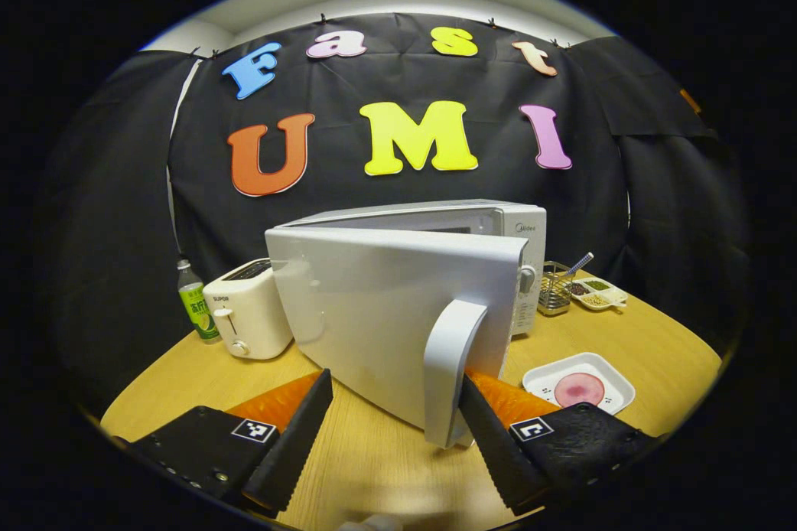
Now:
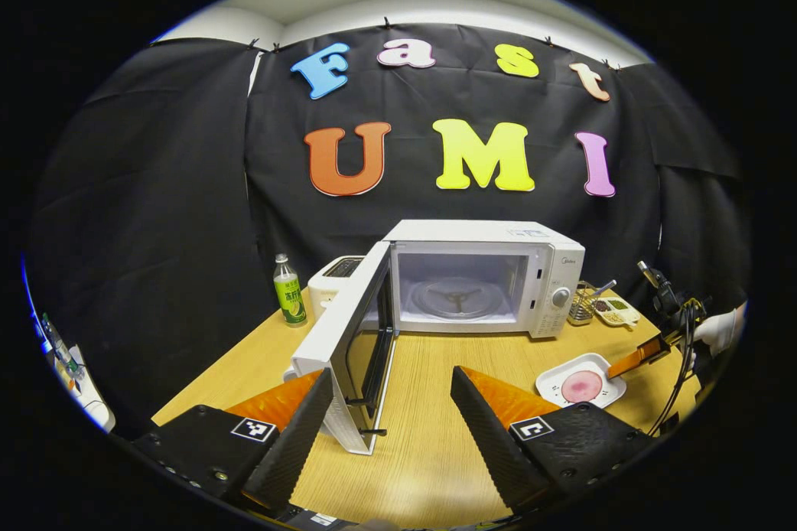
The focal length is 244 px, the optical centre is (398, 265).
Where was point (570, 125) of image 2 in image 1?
[514, 100]
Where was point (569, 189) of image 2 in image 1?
[518, 164]
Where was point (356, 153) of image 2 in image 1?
[279, 148]
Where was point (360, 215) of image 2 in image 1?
[284, 214]
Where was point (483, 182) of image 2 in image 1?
[417, 164]
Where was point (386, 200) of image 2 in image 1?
[312, 194]
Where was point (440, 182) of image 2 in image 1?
[369, 168]
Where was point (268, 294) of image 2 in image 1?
hidden
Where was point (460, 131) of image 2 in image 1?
[390, 114]
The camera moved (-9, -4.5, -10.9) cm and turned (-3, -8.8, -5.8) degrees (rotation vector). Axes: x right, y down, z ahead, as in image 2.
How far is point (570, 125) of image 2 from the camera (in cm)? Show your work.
In image 1: (514, 100)
Lens distortion: too large to triangulate
Depth by eye ≈ 60.8 cm
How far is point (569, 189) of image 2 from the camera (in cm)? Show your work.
In image 1: (518, 164)
Lens distortion: too large to triangulate
Depth by eye ≈ 68.3 cm
